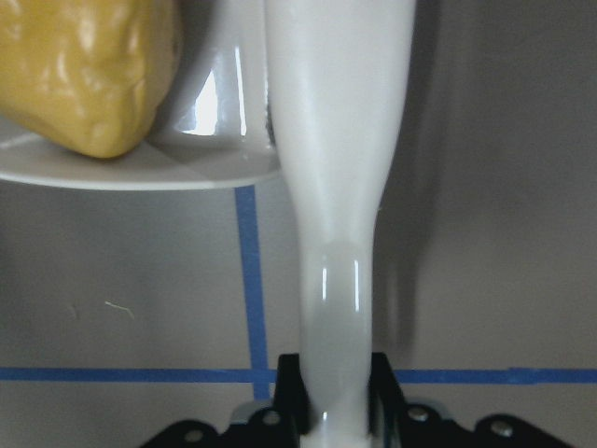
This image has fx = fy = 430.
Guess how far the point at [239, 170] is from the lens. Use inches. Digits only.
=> 6.7
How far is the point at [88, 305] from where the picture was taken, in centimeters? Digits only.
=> 23.5
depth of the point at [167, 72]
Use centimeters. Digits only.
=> 15.1
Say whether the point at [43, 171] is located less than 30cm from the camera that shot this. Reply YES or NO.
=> YES
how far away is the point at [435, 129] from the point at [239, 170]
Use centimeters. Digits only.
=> 8.7
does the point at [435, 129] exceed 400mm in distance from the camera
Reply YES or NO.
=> NO
